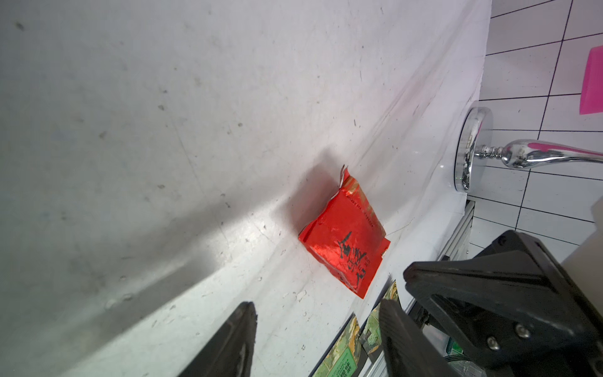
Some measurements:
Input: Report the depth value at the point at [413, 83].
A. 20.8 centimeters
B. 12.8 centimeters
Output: A
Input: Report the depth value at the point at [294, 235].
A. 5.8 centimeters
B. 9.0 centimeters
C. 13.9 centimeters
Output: C
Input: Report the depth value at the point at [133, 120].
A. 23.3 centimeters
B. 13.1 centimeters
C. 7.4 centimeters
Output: C
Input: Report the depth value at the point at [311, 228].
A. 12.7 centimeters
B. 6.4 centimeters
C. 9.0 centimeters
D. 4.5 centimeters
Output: A
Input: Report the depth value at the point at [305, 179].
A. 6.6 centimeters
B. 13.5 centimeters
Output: B
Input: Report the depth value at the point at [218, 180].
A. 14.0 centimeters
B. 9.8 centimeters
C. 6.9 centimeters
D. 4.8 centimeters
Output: B
